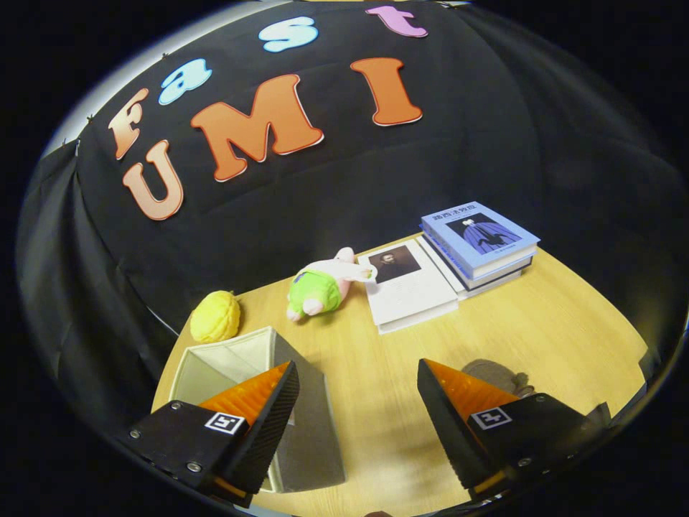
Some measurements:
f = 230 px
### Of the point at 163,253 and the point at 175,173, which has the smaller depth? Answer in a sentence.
Out of the point at 163,253 and the point at 175,173, closest to the camera is the point at 175,173.

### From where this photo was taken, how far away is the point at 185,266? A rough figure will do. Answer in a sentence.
The estimated depth of the point at 185,266 from the camera is 760 mm.

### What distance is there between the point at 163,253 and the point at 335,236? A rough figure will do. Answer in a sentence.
The Euclidean distance from the point at 163,253 to the point at 335,236 measures 679 mm.

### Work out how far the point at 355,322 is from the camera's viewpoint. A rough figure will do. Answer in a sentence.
The distance from the camera to the point at 355,322 is 465 mm.

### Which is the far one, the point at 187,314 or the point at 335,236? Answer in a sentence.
As for the point at 187,314 and the point at 335,236, the farther away is the point at 187,314.

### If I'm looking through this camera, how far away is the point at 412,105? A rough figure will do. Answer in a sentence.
The camera depth at the point at 412,105 is 544 mm.

